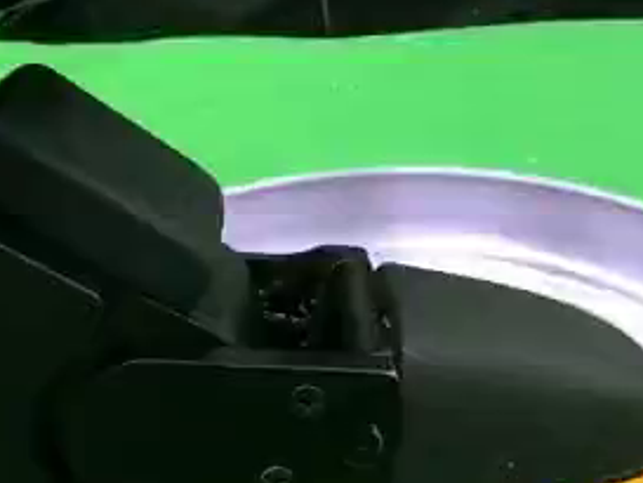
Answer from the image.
Q: What's the camera depth reading for pixel (253,3), in m? Digits only.
A: 0.783
Q: How far is pixel (469,135) from where the picture was taken, in m? Digits only.
A: 0.365
Q: Determine the distance from pixel (389,71) to pixel (509,189). Answer in m. Digits only.
A: 0.181
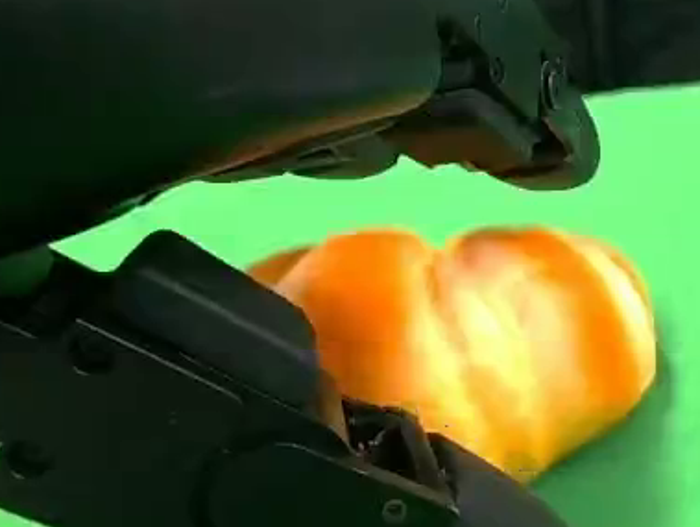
Q: What's the camera depth reading for pixel (684,514), in m? Digits only.
A: 0.127
Q: How far is pixel (660,189) from where the picture was taken, in m? Digits only.
A: 0.282
Q: Determine the distance from pixel (695,489) to pixel (316,466). Answer in m. Digits only.
A: 0.089
